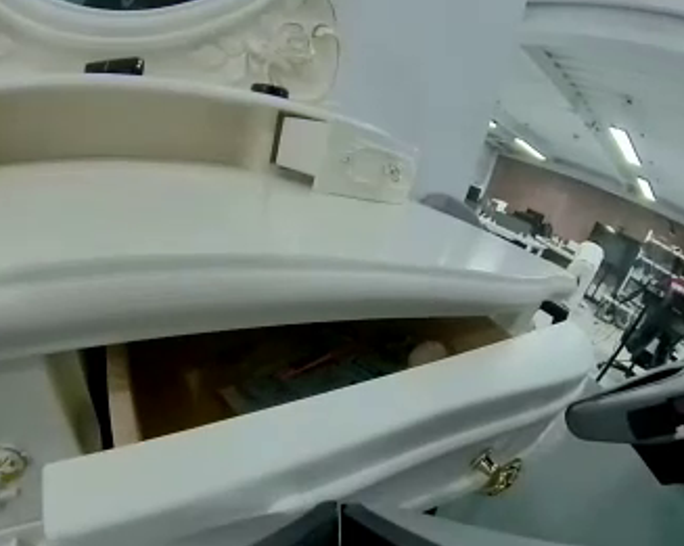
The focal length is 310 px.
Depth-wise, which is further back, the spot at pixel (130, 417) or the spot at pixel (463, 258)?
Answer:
The spot at pixel (463, 258)
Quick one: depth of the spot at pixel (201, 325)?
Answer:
0.110 m
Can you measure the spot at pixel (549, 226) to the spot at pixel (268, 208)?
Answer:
6.172 m
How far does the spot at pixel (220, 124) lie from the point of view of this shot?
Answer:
0.373 m
